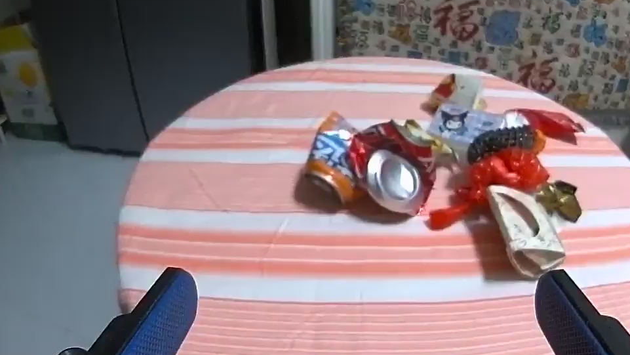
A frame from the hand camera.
Is the round table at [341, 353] or is the crinkled gold foil wrapper the farther one from the camera?
Answer: The crinkled gold foil wrapper.
Is the flattened beige paper carton or is the crumpled orange-and-blue can at [328, 163] the farther one from the camera?
Answer: The crumpled orange-and-blue can.
the crushed red aluminium can at [394, 176] how wide
Roughly is fine.
Answer: Roughly 10 centimetres.
